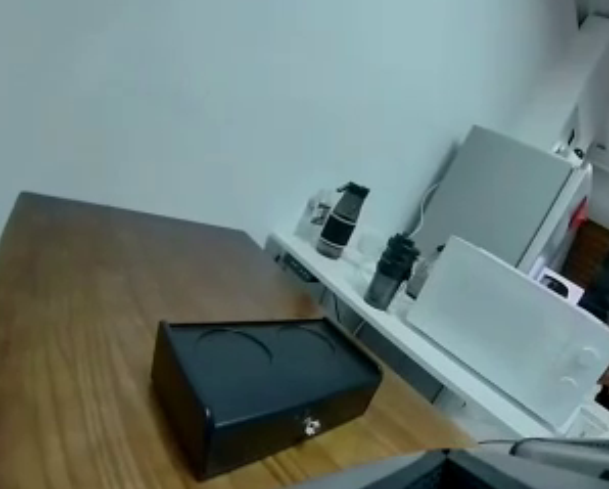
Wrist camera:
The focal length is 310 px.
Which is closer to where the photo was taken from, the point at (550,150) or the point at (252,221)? point at (252,221)
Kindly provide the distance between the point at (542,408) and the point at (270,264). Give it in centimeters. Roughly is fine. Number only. 73
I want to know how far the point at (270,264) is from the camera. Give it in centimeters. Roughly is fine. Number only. 84
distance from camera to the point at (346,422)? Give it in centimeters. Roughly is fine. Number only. 38
